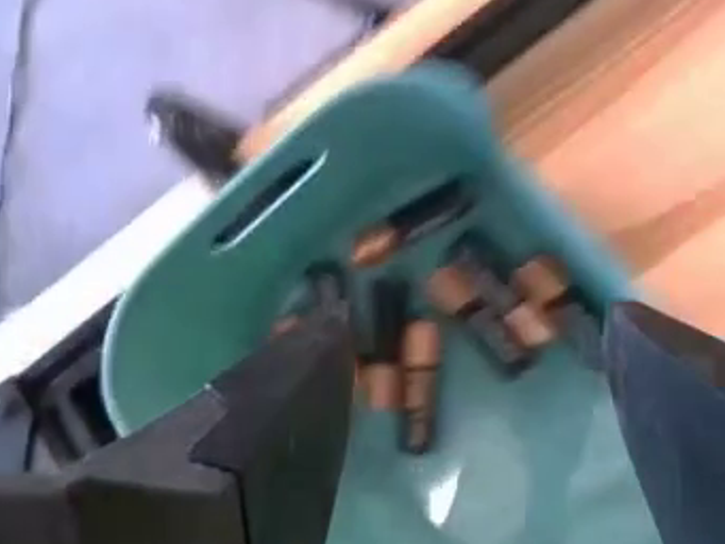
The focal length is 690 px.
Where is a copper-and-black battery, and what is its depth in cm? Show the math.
Position in the image: (445, 205)
Opposite edges: (351, 256), (469, 190)
Size in the image = √((469 - 351)² + (256 - 190)²) = 135 px
Real size ≈ 5.1 cm
Depth = focal length × real size / size in the image = 690 × 5.1 / 135 = 26.1 cm
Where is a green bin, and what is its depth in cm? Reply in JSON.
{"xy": [504, 513], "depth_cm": 25.6}
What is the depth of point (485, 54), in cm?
26.7
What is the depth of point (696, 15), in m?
0.26
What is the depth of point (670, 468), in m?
0.09
